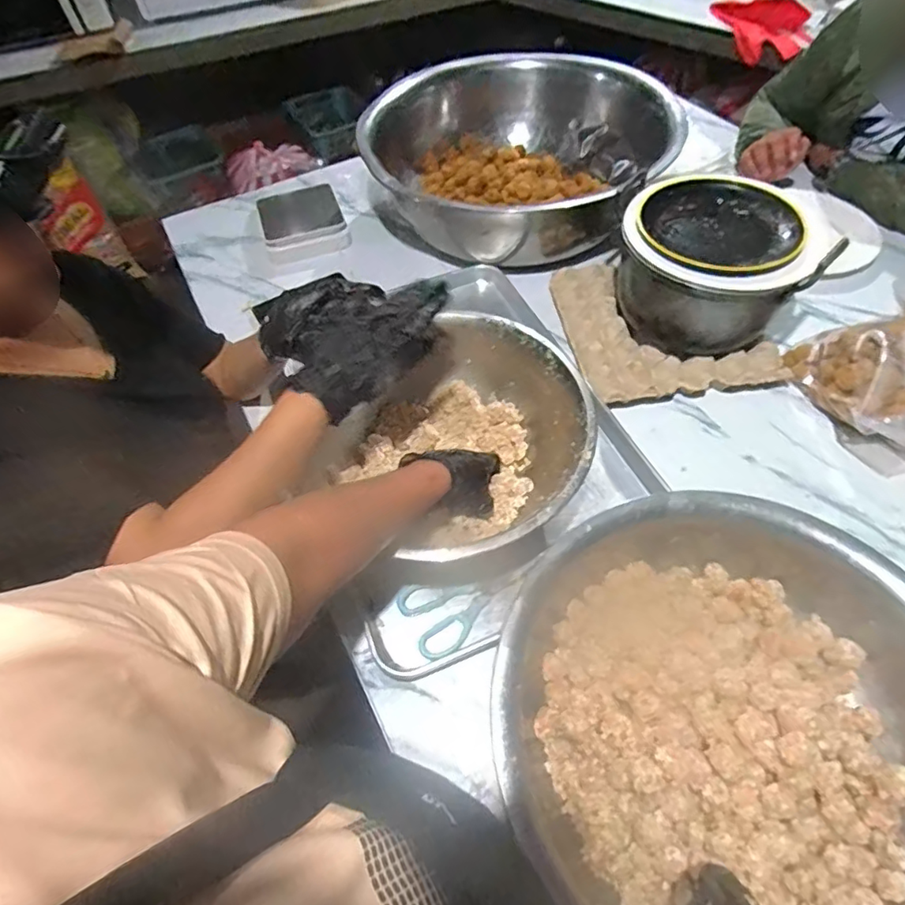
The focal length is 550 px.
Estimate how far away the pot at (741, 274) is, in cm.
78.3
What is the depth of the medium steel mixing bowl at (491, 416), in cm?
67.4
